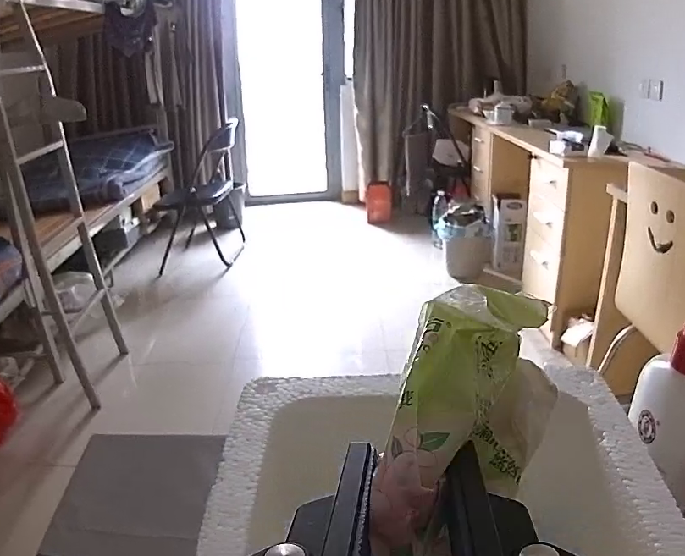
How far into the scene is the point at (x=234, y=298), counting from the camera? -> 247 centimeters
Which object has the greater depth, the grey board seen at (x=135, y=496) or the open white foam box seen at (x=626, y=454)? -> the grey board
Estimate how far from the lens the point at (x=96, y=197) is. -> 264 centimeters
